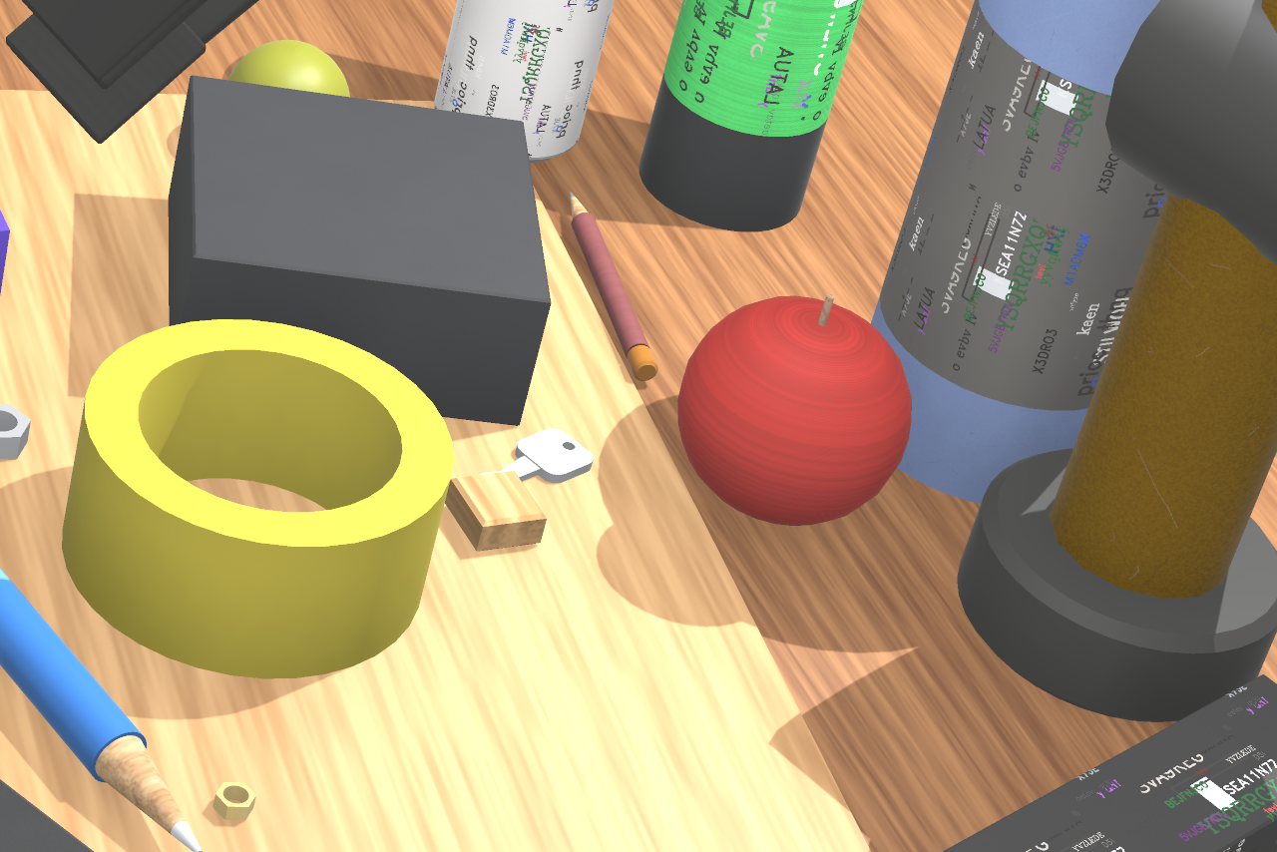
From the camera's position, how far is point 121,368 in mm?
1029

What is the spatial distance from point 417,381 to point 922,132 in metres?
0.306

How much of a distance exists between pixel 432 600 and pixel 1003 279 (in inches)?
8.19

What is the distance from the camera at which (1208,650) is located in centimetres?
107.0

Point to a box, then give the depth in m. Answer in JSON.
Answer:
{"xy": [365, 234], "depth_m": 1.112}

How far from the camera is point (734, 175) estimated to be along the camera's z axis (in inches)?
49.12

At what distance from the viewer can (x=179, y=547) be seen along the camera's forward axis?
0.985 meters

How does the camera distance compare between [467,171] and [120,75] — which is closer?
[120,75]

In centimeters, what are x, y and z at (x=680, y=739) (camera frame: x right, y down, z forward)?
(1.2, 9.0, 102.8)

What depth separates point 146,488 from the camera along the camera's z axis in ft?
3.238

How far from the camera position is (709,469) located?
1.099 metres

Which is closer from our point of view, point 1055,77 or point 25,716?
point 25,716

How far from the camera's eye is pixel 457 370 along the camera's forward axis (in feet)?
3.666

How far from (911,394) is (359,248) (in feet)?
0.608

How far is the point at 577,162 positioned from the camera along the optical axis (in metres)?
1.275

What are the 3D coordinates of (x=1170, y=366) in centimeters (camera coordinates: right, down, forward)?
(15.4, -1.7, 103.9)

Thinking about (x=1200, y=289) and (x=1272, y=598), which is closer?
(x=1200, y=289)

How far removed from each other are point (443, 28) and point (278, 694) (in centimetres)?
39.6
